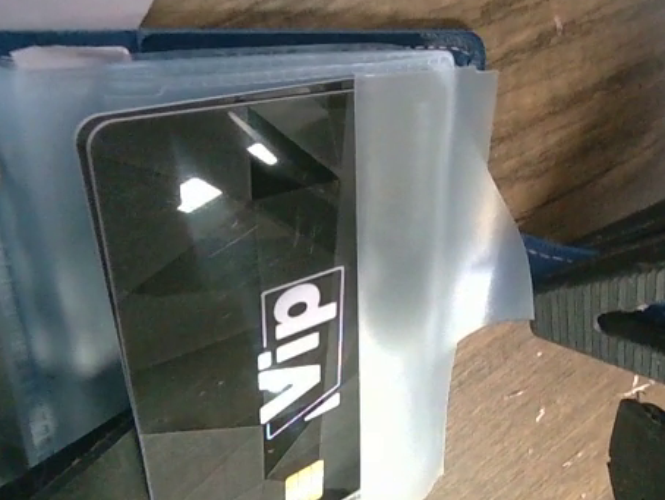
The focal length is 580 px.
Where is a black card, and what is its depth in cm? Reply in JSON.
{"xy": [223, 198], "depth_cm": 7.5}
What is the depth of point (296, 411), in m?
0.098
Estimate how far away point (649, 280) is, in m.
0.113
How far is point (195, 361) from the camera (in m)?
0.082
